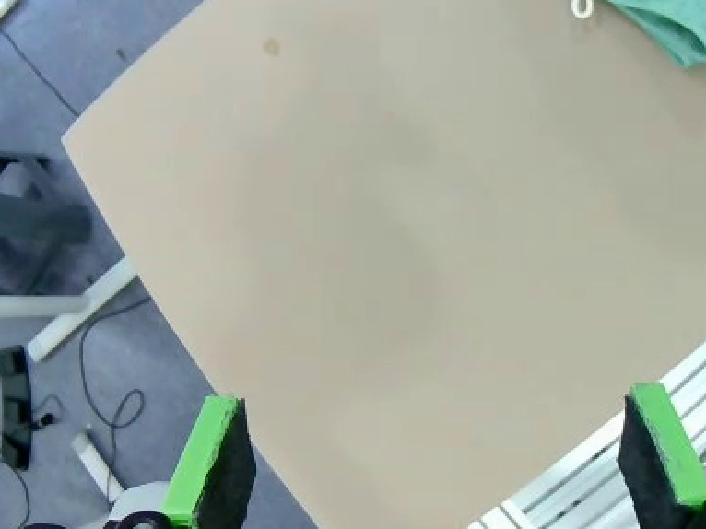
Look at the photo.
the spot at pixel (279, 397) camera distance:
64.6 centimeters
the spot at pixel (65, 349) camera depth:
174.3 centimeters
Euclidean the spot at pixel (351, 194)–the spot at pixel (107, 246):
128.0 centimeters
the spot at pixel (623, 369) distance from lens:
57.0 centimeters
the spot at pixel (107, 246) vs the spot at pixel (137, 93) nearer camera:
the spot at pixel (137, 93)
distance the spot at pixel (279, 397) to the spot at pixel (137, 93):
36.2 centimeters
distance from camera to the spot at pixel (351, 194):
63.8 centimeters
